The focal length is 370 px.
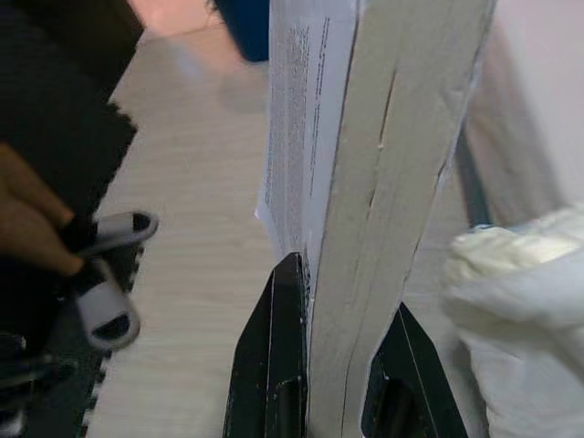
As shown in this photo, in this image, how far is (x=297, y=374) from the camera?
63 millimetres

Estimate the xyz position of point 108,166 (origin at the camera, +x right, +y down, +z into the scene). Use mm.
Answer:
(-571, -146, 1136)

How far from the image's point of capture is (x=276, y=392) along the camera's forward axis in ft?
0.201

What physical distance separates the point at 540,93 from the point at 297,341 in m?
0.466

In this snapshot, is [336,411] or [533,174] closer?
[336,411]

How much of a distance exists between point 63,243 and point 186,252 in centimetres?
34.8

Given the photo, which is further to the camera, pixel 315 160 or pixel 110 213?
pixel 110 213

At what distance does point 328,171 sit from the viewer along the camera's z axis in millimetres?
60

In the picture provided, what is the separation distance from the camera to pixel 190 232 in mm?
937

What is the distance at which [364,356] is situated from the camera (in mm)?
66

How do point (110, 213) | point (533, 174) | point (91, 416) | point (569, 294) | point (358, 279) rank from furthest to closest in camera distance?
point (110, 213) > point (91, 416) > point (533, 174) > point (569, 294) > point (358, 279)

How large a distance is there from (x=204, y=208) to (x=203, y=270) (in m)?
0.170

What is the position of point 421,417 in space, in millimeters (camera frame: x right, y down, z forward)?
(21, 34, 60)

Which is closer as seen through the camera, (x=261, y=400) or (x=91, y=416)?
(x=261, y=400)

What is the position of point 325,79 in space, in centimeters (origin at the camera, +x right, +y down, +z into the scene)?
(0.6, -2.5, 6.8)

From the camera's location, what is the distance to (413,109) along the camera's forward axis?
0.180ft

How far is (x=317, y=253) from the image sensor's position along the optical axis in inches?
2.47

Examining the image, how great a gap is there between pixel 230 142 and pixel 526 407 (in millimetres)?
916

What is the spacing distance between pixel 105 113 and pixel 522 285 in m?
1.208

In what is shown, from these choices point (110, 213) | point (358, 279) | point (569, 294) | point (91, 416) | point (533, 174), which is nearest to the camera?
point (358, 279)

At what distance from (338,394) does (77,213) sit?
1131mm

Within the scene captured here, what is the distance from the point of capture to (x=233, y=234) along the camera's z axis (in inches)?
35.22

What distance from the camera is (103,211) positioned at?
1073 mm
